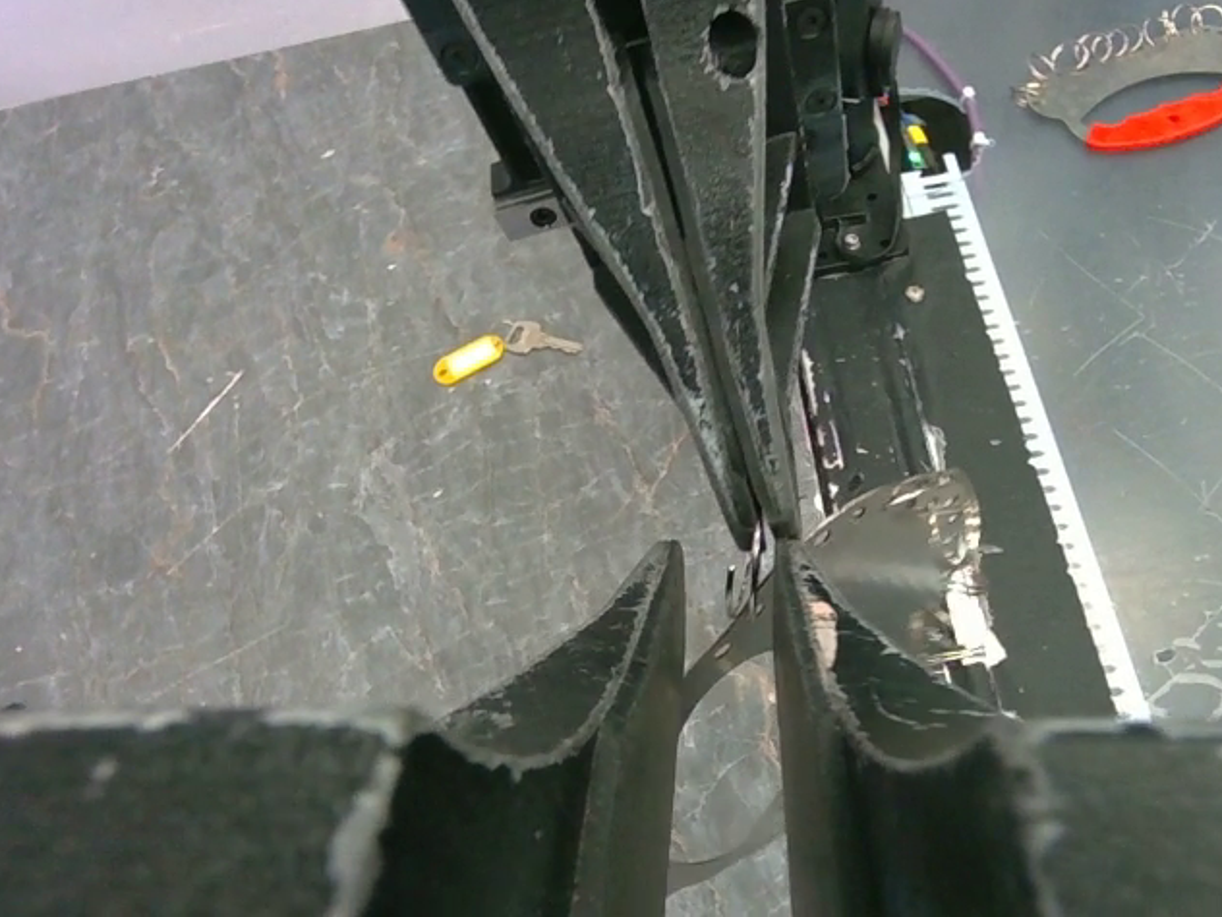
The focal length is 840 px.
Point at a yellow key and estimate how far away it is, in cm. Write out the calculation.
Location: (480, 354)
Endpoints: (436, 376), (503, 342)
Size in pixels = sqrt((503 - 436)^2 + (376 - 342)^2) = 75 px
Real size: about 4.8 cm
Distance = focal length * real size / size in pixels = 840 * 4.8 / 75 = 53.8 cm
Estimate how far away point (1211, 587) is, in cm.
41.3
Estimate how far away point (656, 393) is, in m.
0.511
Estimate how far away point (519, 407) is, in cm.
52.0
